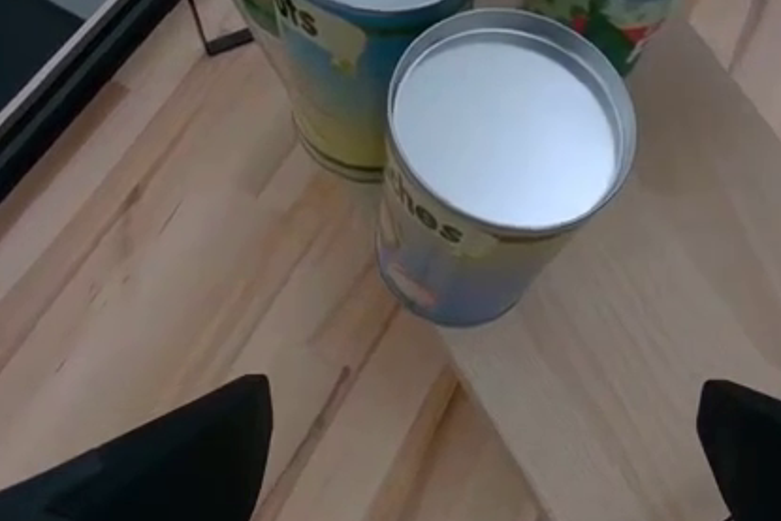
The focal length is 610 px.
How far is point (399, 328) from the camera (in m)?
0.392
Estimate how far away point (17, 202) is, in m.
0.377
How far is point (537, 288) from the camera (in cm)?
25.7
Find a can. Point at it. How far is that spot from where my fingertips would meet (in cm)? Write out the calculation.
Where the fingertips would meet: at (501, 413), depth: about 11.0 cm
Can: at (509, 111), depth: about 16.4 cm
Forward = object depth - fingertip depth = 16.4 - 11.0 = 5.4 cm
Right of the fingertips: about 0.7 cm
Down from the fingertips: about -7.2 cm
Distance = sqrt(forward^2 + right^2 + down^2) = sqrt(5.4^2 + 0.7^2 + (-7.2)^2) = 9.0 cm
